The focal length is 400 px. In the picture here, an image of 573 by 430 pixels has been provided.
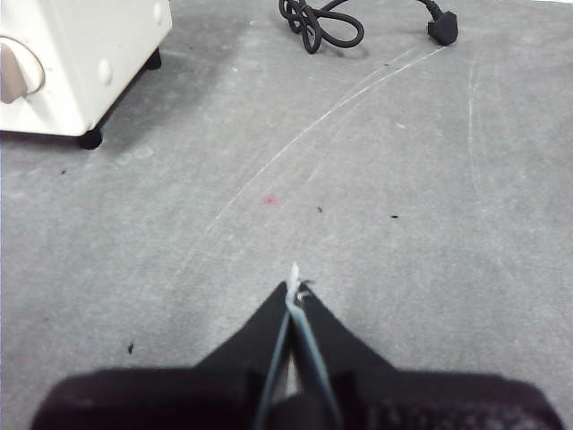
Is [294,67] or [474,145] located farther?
[294,67]

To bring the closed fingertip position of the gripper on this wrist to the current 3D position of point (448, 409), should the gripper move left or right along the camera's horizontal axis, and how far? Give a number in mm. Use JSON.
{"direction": "right", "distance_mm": 20}

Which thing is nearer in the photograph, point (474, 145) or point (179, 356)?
point (179, 356)

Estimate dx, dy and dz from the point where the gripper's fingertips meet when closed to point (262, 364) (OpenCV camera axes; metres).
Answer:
(-0.006, 0.004, -0.054)

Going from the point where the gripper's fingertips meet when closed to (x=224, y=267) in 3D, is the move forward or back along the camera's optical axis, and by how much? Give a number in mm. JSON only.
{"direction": "forward", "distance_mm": 110}

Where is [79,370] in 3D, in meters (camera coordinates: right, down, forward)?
(-0.103, 0.076, 0.196)

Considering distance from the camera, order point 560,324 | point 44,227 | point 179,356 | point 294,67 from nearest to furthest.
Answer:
point 179,356 < point 560,324 < point 44,227 < point 294,67

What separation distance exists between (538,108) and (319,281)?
0.305 meters

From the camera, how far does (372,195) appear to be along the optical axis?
0.968 ft

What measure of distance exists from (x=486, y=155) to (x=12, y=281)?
0.347 metres

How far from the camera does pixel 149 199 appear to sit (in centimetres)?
28.1

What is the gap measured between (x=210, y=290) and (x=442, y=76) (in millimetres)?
346

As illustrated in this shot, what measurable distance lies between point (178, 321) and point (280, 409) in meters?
0.138

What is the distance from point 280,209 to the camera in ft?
0.922

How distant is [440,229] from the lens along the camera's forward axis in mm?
273

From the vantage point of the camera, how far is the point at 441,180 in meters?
0.310

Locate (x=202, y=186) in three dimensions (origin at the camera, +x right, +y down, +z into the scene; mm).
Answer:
(-66, -20, 293)

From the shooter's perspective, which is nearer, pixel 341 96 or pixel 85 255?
pixel 85 255

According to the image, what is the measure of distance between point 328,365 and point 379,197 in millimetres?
225

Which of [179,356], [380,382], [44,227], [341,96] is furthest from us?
[341,96]

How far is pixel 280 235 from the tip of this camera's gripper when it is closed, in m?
0.131

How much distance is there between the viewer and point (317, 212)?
11.02 inches

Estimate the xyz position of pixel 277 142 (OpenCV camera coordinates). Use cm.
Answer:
(-1.3, -5.9, 33.6)

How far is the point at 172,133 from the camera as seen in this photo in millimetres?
339

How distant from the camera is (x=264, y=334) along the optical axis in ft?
0.301

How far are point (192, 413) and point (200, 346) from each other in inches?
6.47

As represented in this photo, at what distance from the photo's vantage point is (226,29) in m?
0.501
